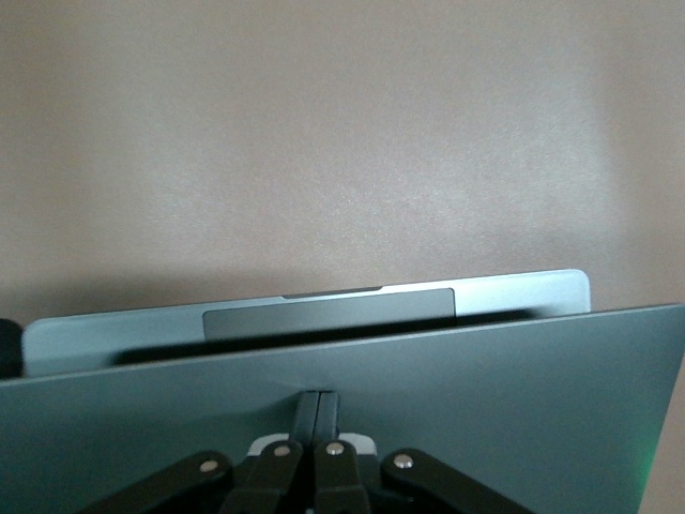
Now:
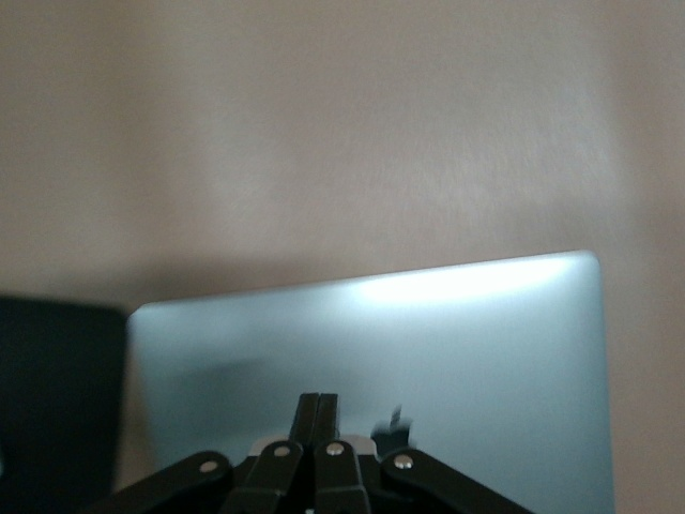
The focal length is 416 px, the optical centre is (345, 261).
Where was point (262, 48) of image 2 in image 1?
[210, 18]
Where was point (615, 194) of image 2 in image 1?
[608, 206]
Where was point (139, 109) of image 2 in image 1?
[53, 80]
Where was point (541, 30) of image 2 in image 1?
[529, 21]
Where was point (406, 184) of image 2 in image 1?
[376, 186]
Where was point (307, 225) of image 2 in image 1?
[258, 229]
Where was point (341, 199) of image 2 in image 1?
[300, 200]
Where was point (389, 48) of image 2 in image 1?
[360, 29]
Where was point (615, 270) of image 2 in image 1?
[608, 291]
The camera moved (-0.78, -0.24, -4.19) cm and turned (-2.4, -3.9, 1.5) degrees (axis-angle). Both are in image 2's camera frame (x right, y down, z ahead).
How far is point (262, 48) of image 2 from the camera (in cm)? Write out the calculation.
In image 1: (210, 18)
Lens distortion: small
With the camera's turn undone = (210, 18) rotated by (2.4, 3.9, -1.5) degrees = (231, 3)
Parallax in y = 3 - 48 = -45 px
Pixels from centre = 3 - 261 = -258 px
Depth = (focal length · move down - pixels from centre · move ahead) / parallax = (416 · (-0.24) - (-258) · (-4.19)) / (-45) = (-99.84 - 1081.02) / (-45) = -1180.86 / (-45) = 26.2 cm
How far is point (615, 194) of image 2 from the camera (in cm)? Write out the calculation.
In image 1: (608, 206)
Lens distortion: small
With the camera's turn undone = (608, 206) rotated by (2.4, 3.9, -1.5) degrees = (650, 177)
Parallax in x = 650 - 615 = 35 px
Pixels from centre = 650 - 345 = 305 px
Depth = (focal length · move right - pixels from centre · move ahead) / parallax = (416 · (-0.78) - 305 · (-4.19)) / 35 = (-324.48 - (-1277.95)) / 35 = 953.47 / 35 = 27.2 cm
